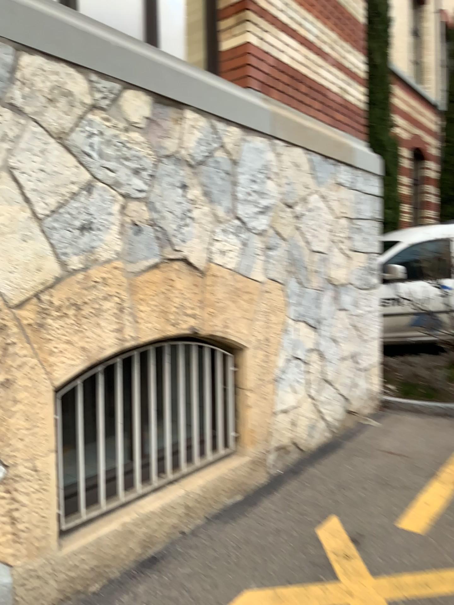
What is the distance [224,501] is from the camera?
283 cm

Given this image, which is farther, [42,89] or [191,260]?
[191,260]

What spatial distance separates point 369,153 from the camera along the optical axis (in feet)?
14.1

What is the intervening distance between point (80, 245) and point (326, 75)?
8.87 feet

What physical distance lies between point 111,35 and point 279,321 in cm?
184

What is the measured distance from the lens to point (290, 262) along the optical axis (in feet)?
11.0

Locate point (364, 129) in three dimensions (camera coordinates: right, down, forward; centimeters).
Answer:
(123, -147, 445)

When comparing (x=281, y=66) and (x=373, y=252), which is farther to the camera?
(x=373, y=252)

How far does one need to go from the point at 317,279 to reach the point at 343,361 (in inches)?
30.5

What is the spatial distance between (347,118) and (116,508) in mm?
3409

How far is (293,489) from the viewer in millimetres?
3146

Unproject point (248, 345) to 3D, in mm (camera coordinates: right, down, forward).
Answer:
(133, 294, 2990)

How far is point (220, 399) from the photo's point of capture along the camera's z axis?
10.3 feet

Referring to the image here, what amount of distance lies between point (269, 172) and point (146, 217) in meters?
1.08

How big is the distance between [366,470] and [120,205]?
2425 millimetres

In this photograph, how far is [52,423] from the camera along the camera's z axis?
1.97 metres

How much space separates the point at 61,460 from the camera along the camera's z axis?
6.77 feet

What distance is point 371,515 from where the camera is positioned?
2.80 meters

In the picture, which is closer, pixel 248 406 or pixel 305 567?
pixel 305 567

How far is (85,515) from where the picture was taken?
2217mm

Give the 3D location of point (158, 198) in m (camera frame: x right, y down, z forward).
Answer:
(-0.33, -0.47, 2.42)

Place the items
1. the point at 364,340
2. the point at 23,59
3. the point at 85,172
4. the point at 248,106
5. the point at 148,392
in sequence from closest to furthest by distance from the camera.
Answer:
1. the point at 23,59
2. the point at 85,172
3. the point at 148,392
4. the point at 248,106
5. the point at 364,340

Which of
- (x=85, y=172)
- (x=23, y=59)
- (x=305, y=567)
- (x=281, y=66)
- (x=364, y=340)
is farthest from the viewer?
(x=364, y=340)
